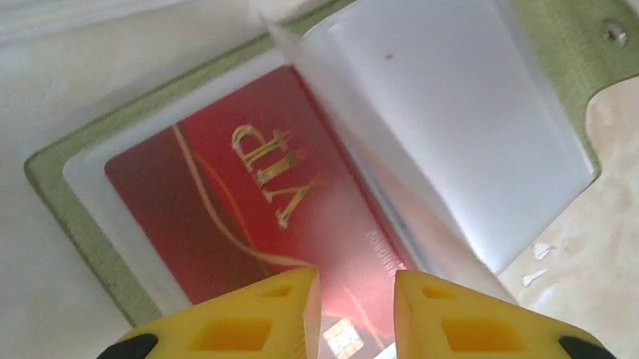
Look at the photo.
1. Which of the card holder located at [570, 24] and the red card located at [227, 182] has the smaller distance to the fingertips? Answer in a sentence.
Closest is the red card.
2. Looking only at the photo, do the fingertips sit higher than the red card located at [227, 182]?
No.
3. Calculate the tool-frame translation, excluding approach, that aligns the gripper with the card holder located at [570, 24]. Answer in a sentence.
You'd move 3.2 inches right and 1.3 inches up.
